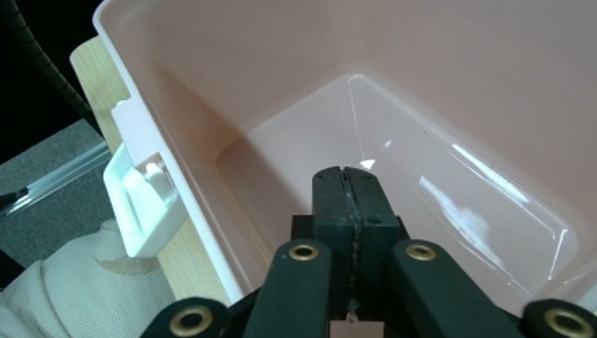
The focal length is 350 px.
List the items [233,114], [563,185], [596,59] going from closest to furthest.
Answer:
[596,59] < [563,185] < [233,114]

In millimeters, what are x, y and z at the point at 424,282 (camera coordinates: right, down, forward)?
(23, 20, 61)

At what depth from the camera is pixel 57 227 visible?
3.728 feet

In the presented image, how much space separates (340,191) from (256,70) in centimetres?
17.7

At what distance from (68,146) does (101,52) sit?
1143 millimetres

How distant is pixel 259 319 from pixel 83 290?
13.83 inches

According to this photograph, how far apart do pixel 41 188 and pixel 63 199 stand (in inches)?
5.19

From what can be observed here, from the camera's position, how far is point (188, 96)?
23.0cm

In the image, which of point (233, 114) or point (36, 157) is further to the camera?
point (36, 157)

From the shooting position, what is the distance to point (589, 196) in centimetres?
16.9

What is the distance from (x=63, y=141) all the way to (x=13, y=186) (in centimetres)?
22.6

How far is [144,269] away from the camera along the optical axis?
0.34m

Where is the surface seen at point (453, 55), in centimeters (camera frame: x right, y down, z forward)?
(8.8, -6.4, 19.5)

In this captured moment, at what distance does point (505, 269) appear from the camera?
17.8cm

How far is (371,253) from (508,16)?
13.9 cm

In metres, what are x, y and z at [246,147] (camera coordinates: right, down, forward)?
(-0.039, -0.016, 0.269)

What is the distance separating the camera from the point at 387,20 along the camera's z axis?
0.742ft

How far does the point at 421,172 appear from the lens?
22.4 centimetres

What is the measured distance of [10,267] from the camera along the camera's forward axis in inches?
16.41

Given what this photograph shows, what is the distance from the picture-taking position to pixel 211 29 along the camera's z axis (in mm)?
215

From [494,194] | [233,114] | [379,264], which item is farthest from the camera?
[233,114]

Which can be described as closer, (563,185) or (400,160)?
(563,185)

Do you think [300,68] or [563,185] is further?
[300,68]
